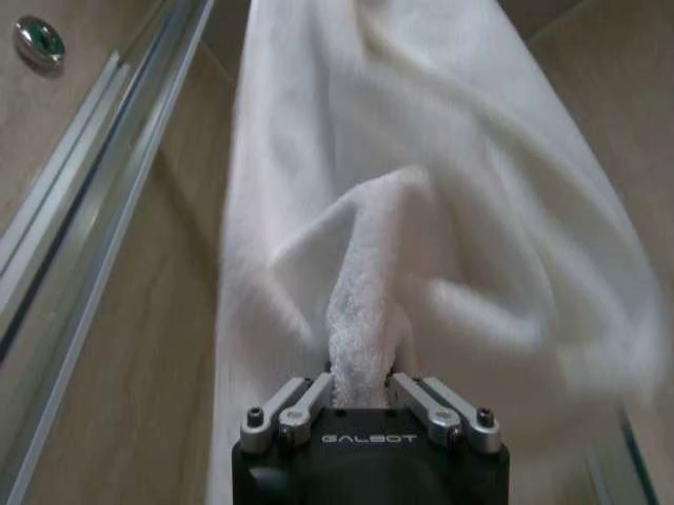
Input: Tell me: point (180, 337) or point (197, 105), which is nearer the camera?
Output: Point (180, 337).
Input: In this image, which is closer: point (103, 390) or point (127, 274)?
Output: I'd say point (103, 390).
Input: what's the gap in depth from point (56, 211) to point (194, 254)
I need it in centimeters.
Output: 32.5 cm farther.
